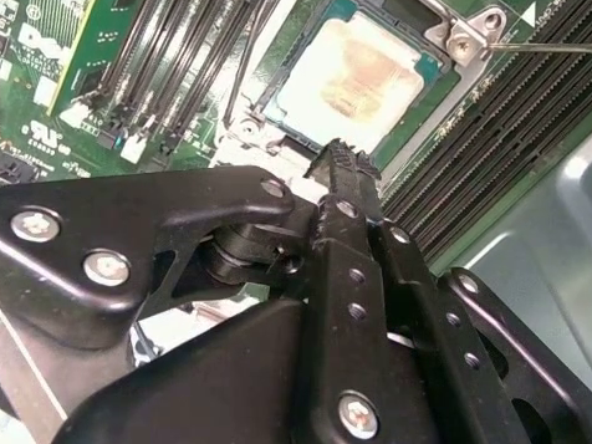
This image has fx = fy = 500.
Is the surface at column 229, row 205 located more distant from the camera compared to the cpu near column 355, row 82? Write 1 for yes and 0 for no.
0
